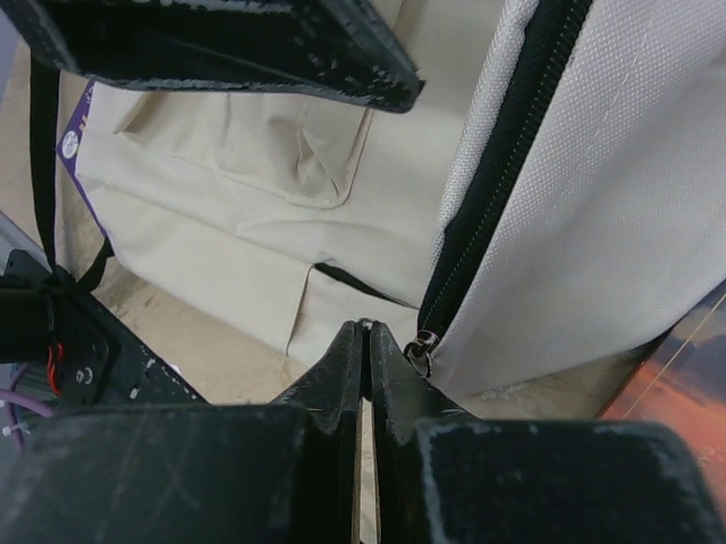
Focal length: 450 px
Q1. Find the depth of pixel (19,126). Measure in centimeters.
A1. Close to 46.8 cm.

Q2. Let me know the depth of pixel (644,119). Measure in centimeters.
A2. I'd estimate 10.3 cm.

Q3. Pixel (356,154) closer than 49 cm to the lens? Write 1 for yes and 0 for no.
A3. 1

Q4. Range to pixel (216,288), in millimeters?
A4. It's roughly 268 mm from the lens.

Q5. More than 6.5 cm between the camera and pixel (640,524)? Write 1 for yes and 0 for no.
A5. 0

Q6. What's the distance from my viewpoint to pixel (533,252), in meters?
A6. I'd say 0.118 m.

